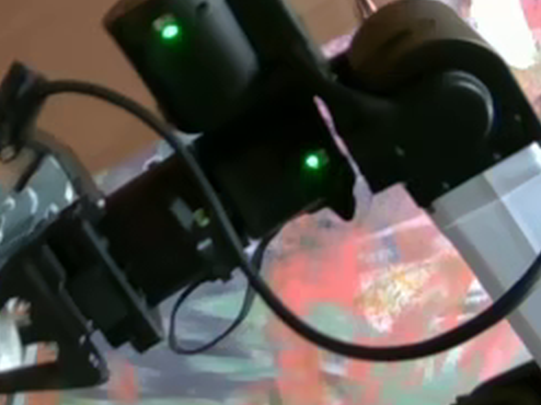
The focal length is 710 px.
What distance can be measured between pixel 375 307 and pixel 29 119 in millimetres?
786

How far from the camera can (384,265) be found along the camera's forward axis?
39.61 inches

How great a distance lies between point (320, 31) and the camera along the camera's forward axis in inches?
32.76

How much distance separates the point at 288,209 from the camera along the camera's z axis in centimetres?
32.7

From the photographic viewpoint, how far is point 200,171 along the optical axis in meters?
0.32

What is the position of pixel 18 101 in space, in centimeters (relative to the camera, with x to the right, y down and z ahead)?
(-11.1, -4.5, 30.3)

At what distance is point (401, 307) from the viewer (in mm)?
1028

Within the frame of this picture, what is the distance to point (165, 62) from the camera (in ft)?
0.96

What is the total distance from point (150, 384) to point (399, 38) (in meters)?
0.94

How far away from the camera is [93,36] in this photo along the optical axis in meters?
0.79

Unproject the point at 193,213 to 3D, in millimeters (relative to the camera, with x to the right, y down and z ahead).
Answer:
(-35, 5, 315)

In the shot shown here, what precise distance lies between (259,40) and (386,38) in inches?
2.23

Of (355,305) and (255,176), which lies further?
(355,305)

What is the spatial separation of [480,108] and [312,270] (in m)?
0.72

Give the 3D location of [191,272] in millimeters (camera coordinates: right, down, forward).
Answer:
(-36, 32, 319)

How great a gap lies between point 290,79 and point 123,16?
74 mm

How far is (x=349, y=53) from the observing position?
33.0cm

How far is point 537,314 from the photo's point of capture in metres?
0.37

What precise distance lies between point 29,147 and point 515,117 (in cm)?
20.7
